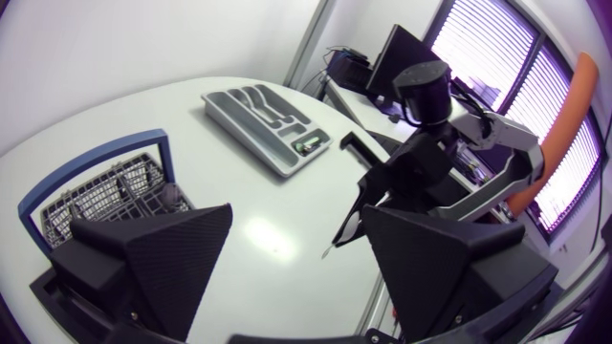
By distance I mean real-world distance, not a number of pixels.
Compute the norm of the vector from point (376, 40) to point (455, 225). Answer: 2.306 m
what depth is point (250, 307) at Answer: 0.280 m
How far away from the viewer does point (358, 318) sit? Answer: 0.316 m
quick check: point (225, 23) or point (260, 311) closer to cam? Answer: Point (260, 311)
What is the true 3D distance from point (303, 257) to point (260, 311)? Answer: 0.140 m
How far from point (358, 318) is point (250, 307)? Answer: 0.206 m
